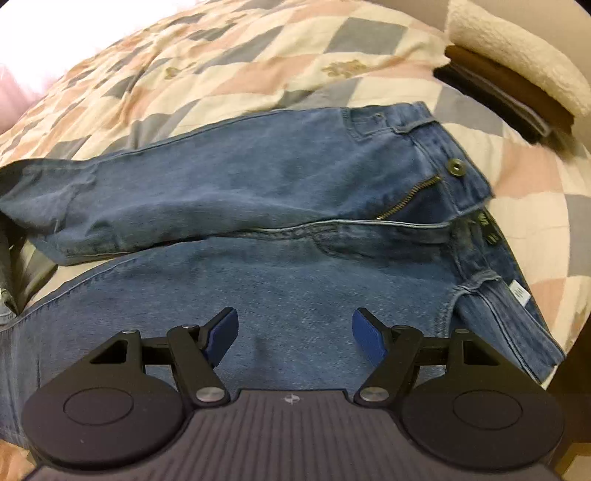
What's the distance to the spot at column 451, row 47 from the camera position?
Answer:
331mm
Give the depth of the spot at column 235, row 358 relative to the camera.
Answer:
179mm
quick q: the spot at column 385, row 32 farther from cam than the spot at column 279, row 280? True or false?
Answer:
True
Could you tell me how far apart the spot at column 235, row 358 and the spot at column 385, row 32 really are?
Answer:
623mm
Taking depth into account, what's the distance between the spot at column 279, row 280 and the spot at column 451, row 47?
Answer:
496mm
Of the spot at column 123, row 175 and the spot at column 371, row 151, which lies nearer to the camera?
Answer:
The spot at column 371, row 151
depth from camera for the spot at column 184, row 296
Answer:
205mm
